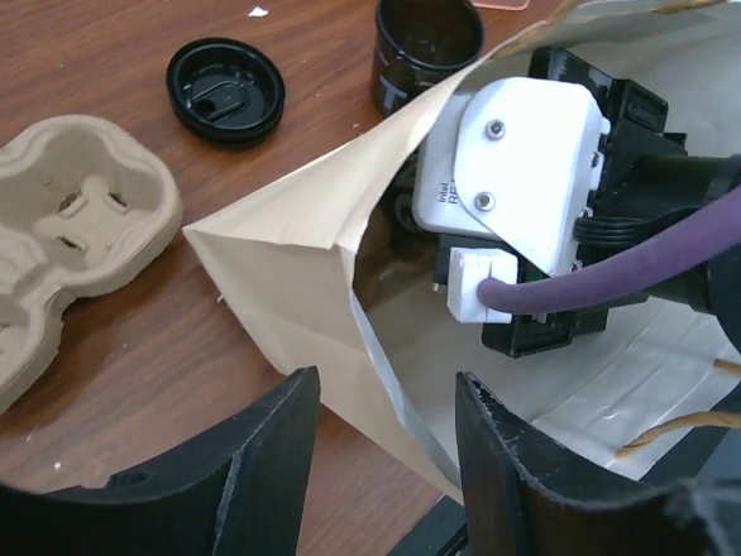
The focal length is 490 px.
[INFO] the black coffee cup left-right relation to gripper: right
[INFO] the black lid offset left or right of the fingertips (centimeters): 14.5 to the left
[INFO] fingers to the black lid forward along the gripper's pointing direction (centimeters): 32.0
